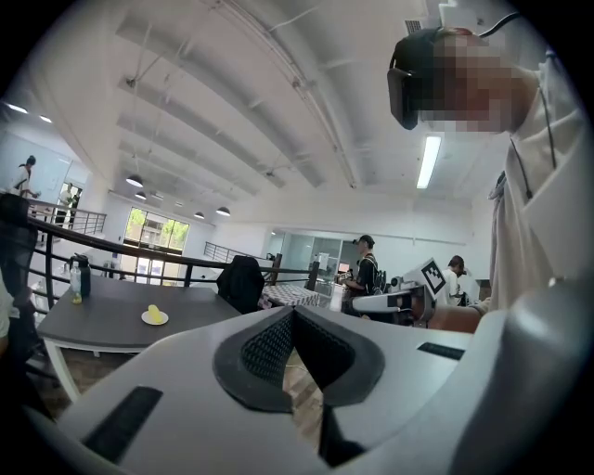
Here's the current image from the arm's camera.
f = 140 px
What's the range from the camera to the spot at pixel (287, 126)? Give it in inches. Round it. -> 89 in
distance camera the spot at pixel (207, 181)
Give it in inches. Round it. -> 170 in
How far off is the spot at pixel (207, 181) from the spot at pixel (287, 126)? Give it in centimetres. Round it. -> 363 cm
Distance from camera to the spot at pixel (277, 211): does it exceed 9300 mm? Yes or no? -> no
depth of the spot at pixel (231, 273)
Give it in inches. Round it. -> 53 in
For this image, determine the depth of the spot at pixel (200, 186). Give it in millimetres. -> 4394 mm
